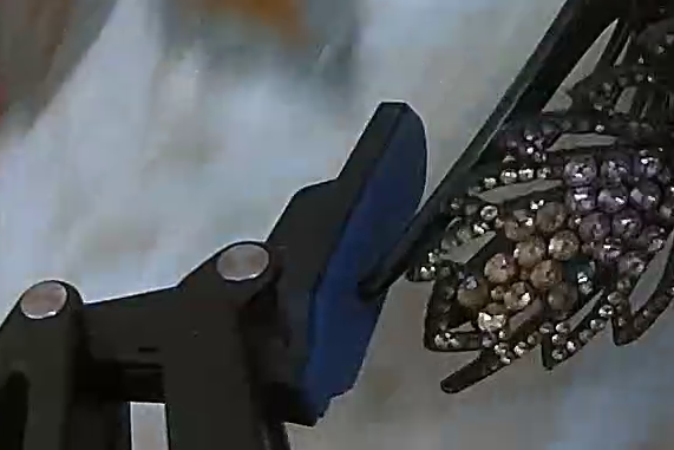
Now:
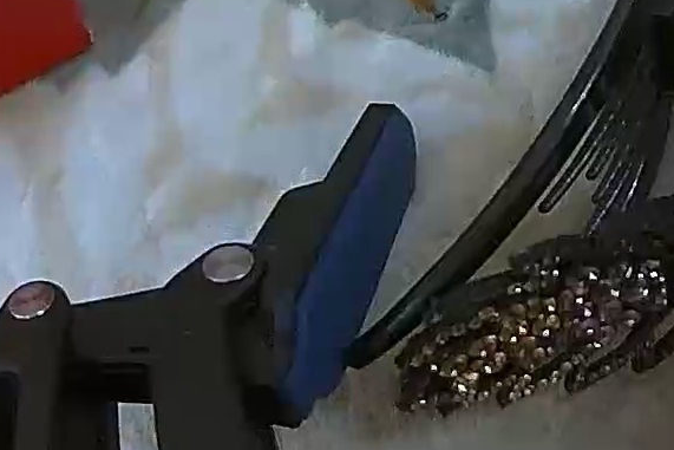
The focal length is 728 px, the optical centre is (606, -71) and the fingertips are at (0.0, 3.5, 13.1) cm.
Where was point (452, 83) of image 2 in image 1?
[325, 129]
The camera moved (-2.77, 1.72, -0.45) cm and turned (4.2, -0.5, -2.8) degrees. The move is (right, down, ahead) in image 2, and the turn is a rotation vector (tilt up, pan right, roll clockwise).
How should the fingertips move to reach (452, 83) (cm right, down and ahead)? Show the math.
Match in image 1: (325, 129)
Lens distortion: too large to triangulate
Estimated depth ~ 13.3 cm
Right of the camera = (x - centre x) * depth / focal length = (452 - 606) * 13.3 / 728 = -2.8 cm
Down from the camera = (y - centre y) * depth / focal length = (83 - (-71)) * 13.3 / 728 = 2.8 cm
Offset = (right, down, depth) - fingertips = (-2.8, 2.8, 13.3) - (0.0, 3.5, 13.1) = (-2.8, -0.7, 0.2) cm
Between the fingers? maybe
